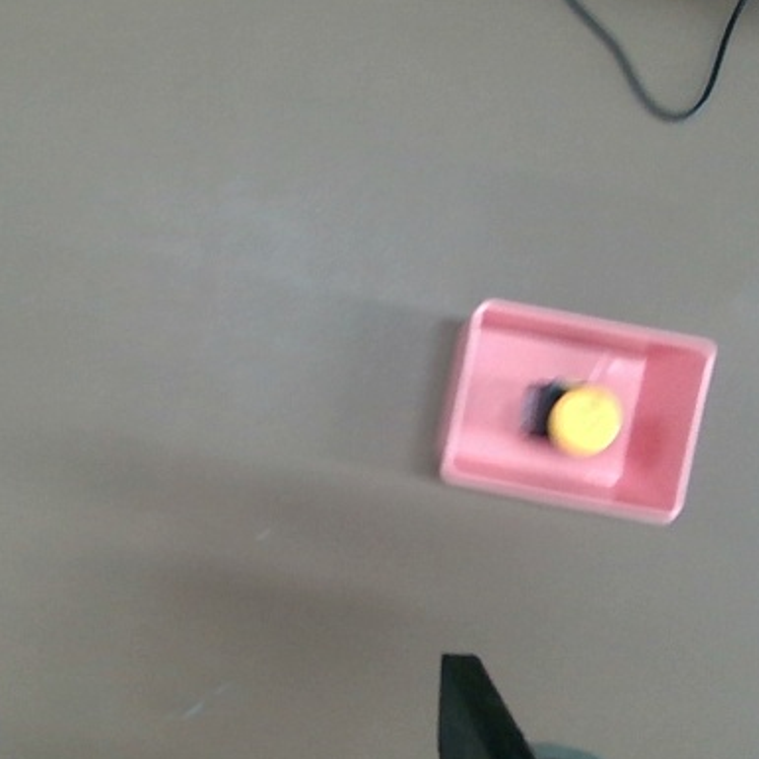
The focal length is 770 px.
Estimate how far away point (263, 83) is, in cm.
51.5
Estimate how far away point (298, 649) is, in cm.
53.4
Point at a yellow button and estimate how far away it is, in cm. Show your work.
Location: (586, 420)
Opposite edges: (549, 420), (621, 420)
Span in pixels = 621 − 549 = 72 px
Physical span ≈ 4.1 cm
Distance = focal length × physical span / span in pixels = 770 × 4.1 / 72 = 43.8 cm
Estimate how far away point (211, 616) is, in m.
0.535
